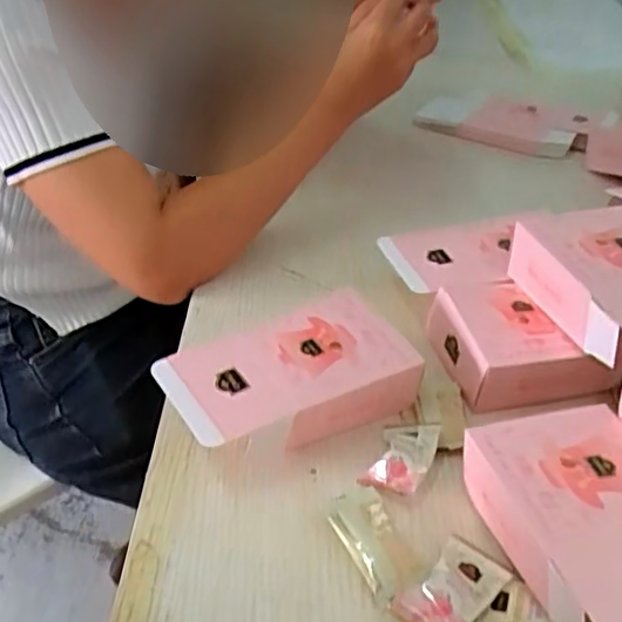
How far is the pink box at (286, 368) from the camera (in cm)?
44.7
